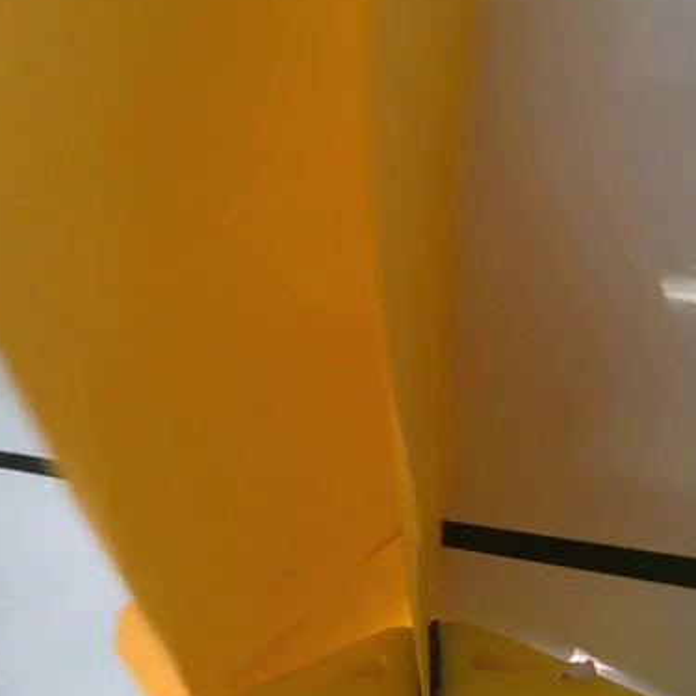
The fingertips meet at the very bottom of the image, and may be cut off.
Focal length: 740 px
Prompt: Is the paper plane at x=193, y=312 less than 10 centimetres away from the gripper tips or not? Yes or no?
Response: yes

